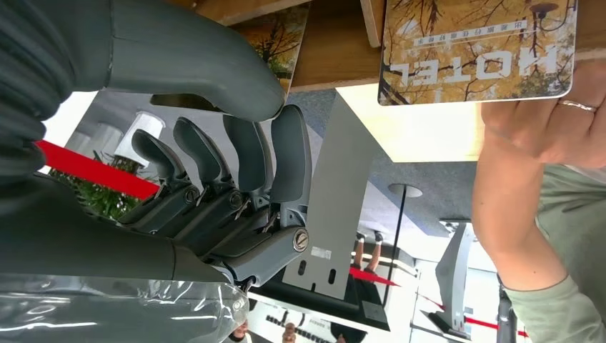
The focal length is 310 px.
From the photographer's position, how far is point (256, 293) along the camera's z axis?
88.8cm

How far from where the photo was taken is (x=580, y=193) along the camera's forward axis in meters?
0.583

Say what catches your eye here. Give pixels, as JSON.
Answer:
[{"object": "HOTEL card", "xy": [476, 49]}]
